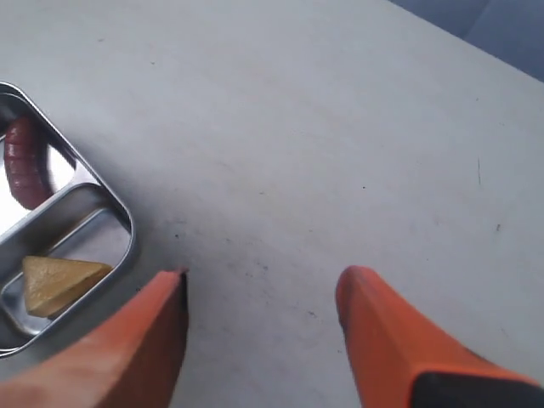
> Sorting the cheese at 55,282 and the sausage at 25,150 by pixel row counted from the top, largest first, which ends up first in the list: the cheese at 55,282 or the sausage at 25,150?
the cheese
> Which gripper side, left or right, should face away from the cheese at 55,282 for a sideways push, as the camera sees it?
right
